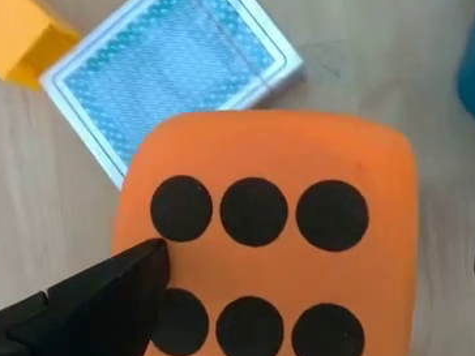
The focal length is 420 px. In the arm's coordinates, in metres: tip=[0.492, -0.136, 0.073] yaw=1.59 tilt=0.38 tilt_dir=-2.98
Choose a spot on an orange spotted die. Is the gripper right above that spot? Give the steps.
Orange spotted die: at (273, 191)
Spot straight below the gripper: (320, 253)
Gap right in the picture ≈ -0.011 m
Gap up in the picture ≈ 0.016 m
Picture right, in the arm's axes = (cos(yaw), sin(yaw)) = (cos(1.59), sin(1.59)) = (-0.019, 1.000)
Picture up, in the arm's axes = (-sin(yaw), cos(yaw)) = (-1.000, -0.019)
Move = gap right × picture right + gap up × picture up = -0.011 × (-0.019, 1.000) + 0.016 × (-1.000, -0.019) = (-0.016, -0.011) m
Goal = tip + move = (0.492, -0.136) + (-0.016, -0.011) = (0.476, -0.147) m
Distance to move = √((-0.016)² + (-0.011)²) = 0.019 m
Lined up (within 0.02 m)? 0.019 < 0.02, so yes
